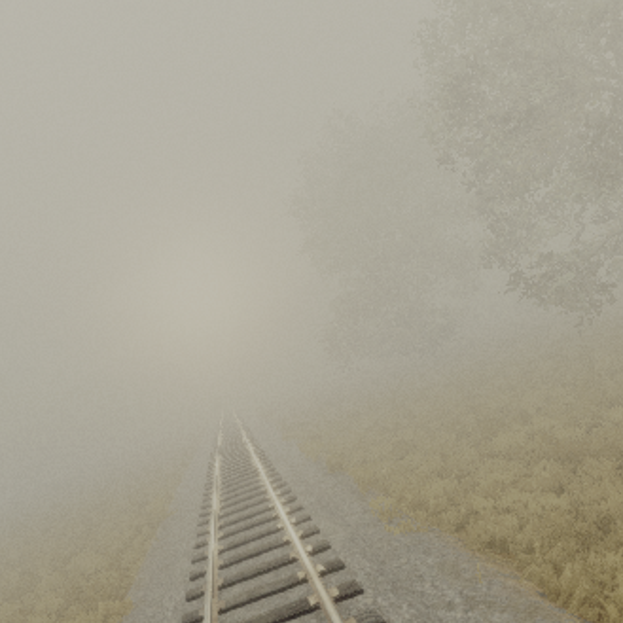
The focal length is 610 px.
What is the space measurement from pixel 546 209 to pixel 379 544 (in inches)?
852

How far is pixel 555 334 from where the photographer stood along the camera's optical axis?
31183 mm

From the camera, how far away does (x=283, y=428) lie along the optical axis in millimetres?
30713

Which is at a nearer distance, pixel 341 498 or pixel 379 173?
pixel 341 498

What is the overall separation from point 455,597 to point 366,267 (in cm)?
3278

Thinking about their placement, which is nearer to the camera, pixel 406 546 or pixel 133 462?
pixel 406 546

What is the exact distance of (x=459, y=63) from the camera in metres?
26.3

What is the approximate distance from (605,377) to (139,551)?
13290 millimetres

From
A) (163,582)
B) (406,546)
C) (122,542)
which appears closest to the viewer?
(406,546)

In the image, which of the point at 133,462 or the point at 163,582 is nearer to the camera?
the point at 163,582

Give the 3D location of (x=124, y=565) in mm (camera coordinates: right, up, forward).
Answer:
(-4757, -6439, 14137)

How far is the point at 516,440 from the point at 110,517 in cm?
1652

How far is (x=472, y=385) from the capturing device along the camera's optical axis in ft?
80.5

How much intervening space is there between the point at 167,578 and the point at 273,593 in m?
4.03

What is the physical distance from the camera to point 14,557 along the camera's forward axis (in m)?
21.0

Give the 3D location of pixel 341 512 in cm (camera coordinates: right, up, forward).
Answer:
(53, -410, 1214)

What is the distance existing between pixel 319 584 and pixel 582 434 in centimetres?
791

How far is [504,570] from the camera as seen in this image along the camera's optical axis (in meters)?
7.92

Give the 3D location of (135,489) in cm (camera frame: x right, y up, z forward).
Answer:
(-930, -939, 2979)

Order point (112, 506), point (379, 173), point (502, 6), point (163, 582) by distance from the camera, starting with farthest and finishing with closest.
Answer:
1. point (379, 173)
2. point (112, 506)
3. point (502, 6)
4. point (163, 582)

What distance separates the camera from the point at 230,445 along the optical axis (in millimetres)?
31512
